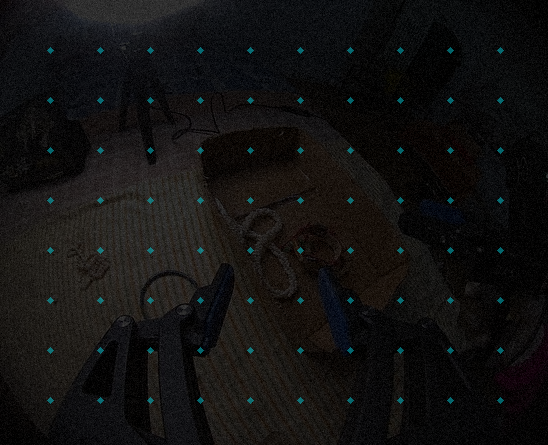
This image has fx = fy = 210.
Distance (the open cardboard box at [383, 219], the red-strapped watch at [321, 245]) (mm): 87
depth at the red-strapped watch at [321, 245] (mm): 264
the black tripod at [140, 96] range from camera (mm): 216
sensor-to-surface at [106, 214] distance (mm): 204
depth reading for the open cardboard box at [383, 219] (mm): 246
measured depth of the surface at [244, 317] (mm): 194
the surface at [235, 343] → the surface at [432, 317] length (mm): 314
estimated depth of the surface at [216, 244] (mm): 231
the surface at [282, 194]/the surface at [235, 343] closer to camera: surface at [235, 343]
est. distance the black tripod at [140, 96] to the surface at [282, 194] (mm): 254
